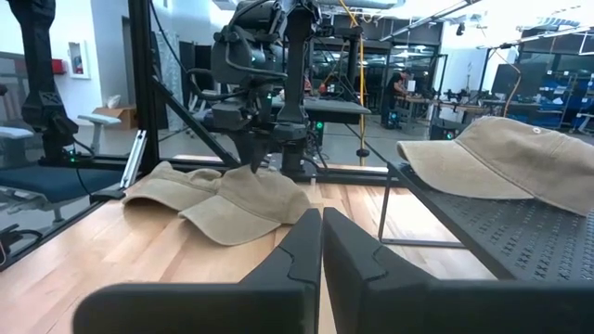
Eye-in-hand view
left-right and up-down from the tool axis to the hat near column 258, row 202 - 3 inches left; 8 inches down
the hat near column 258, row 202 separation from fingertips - 17 inches
